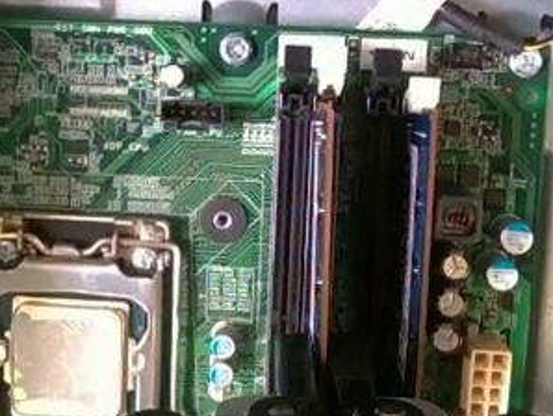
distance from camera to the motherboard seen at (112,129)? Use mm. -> Around 185 millimeters.
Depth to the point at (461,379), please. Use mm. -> 187 millimeters from the camera.
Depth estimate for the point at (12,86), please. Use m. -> The depth is 0.184 meters.
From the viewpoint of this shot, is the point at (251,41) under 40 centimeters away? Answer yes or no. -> yes
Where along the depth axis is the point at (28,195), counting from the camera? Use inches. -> 7.4 inches.
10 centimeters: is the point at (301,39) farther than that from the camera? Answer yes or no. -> yes
